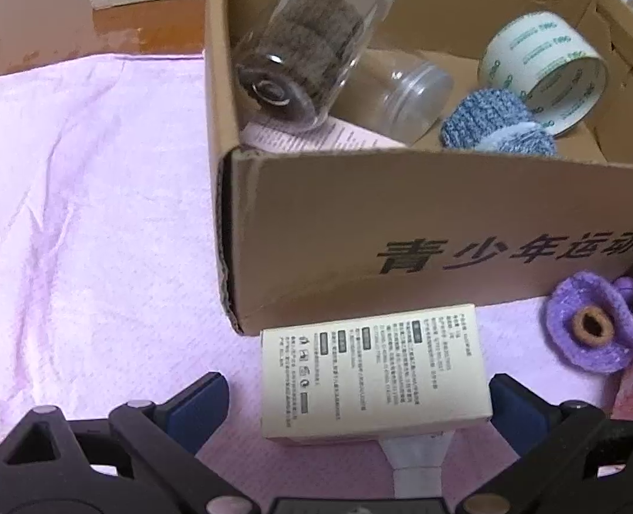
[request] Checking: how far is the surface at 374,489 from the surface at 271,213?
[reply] 112 millimeters
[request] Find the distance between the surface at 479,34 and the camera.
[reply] 296 millimeters
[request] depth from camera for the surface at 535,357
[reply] 187 millimeters
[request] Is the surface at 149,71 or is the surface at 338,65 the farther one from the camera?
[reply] The surface at 149,71
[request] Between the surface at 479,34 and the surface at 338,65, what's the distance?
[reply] 188 millimeters
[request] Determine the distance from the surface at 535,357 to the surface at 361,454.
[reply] 97 millimeters
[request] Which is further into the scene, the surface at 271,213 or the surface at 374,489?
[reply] The surface at 374,489
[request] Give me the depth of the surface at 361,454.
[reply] 157 millimeters
